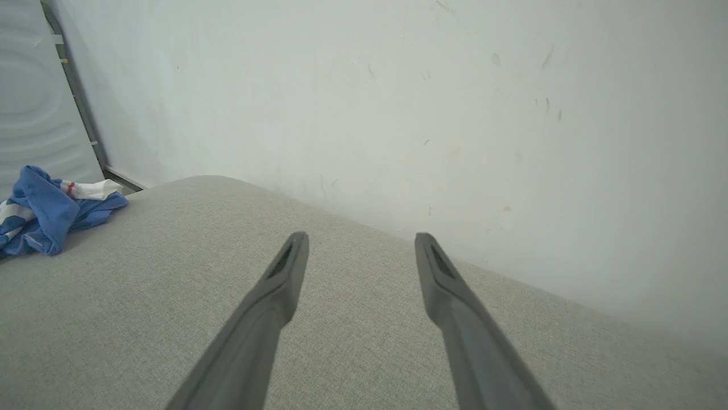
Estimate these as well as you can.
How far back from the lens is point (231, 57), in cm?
Somewhere near 63.9 centimeters.
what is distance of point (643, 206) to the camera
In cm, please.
I'd estimate 34.2 centimeters.
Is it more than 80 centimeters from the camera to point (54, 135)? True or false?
true
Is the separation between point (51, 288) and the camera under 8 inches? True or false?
false
